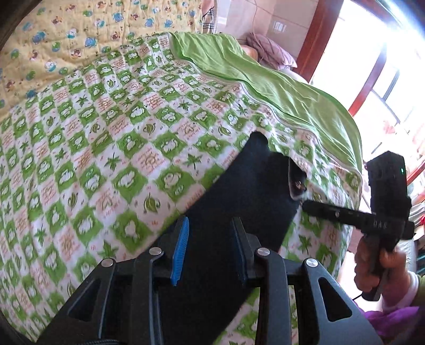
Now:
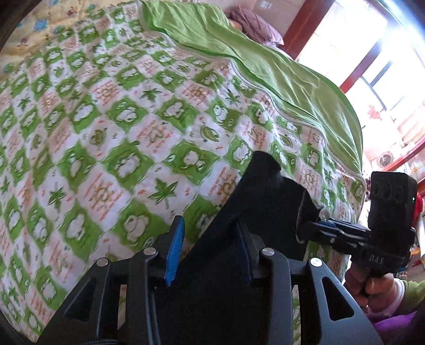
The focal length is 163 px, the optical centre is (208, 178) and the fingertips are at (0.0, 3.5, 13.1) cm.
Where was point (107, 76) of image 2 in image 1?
[152, 91]
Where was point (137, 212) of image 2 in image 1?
[173, 171]
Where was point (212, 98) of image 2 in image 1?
[227, 109]
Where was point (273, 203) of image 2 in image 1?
[264, 178]
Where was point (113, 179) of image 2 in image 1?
[159, 152]
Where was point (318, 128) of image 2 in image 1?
[311, 130]
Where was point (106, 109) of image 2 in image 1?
[154, 112]
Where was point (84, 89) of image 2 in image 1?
[135, 98]
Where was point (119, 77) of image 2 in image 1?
[161, 93]
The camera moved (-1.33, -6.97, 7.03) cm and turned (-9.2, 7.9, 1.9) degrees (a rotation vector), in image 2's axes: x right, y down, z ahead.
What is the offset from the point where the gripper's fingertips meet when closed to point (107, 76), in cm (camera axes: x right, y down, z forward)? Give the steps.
In image 1: (152, 91)
Lens distortion: too large to triangulate
Depth ≈ 16.2 cm
Right of the camera ≈ -14.2 cm
Down from the camera ≈ -14.4 cm
From the fingertips = (right, down, depth) − fingertips = (-14.2, -14.4, 16.2) − (0.0, 3.5, 13.1) = (-14.2, -17.9, 3.1) cm
Is that point where the fingertips would close? no
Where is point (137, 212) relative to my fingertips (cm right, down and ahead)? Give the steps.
In image 1: (173, 171)
Lens distortion: small
With the camera's turn undone = (173, 171) rotated by (9.2, -7.9, -1.9) degrees = (147, 145)
Disparity in y = 145 − 212 = -67 px
Pixels from centre = 145 − 178 = -33 px
Depth = (focal length × move down − pixels from centre × move ahead) / disparity = (163 × (-6.97) − (-33) × 7.03) / (-67) = (-1136.11 − (-231.99)) / (-67) = -904.12 / (-67) = 13.5 cm
Right of the camera ≈ -6.5 cm
Down from the camera ≈ 3.1 cm
From the fingertips = (right, down, depth) − fingertips = (-6.5, 3.1, 13.5) − (0.0, 3.5, 13.1) = (-6.5, -0.4, 0.4) cm
Is that point where the fingertips would close? no
